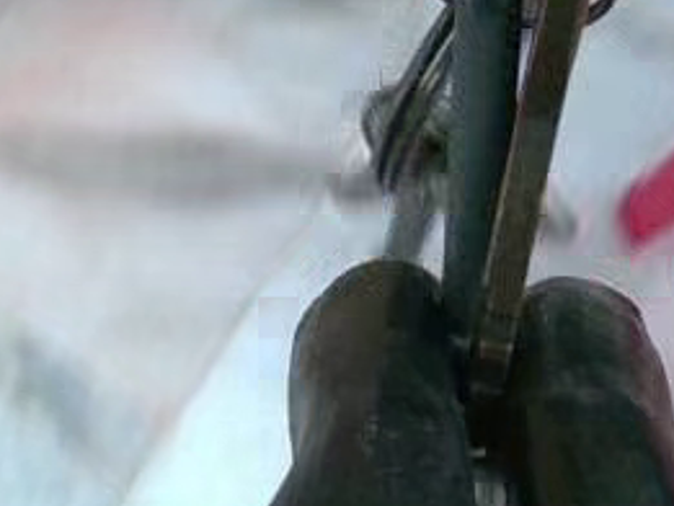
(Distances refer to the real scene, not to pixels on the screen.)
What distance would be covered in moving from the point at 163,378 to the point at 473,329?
2.039 ft

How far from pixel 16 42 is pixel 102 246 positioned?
0.186 meters

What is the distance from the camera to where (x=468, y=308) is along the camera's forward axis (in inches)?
3.41

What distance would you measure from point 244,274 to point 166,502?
6.27 inches

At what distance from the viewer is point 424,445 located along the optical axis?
69mm

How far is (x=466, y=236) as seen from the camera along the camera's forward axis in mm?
87

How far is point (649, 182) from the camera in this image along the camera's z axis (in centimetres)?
69.4

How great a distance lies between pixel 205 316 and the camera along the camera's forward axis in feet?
2.313

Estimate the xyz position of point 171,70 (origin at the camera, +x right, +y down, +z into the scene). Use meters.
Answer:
(-0.121, -0.134, 0.788)

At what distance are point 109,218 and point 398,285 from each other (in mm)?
664

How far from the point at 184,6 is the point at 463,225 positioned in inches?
29.90

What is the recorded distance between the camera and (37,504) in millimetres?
661

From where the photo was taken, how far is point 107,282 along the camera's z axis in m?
0.716

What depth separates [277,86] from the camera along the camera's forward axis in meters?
0.783

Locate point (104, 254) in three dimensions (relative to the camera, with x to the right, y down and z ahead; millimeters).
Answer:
(-158, 2, 724)

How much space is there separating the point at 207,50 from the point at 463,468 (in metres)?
0.753

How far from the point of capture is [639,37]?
79.4 cm

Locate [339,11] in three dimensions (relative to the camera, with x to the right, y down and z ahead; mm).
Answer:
(3, -184, 810)
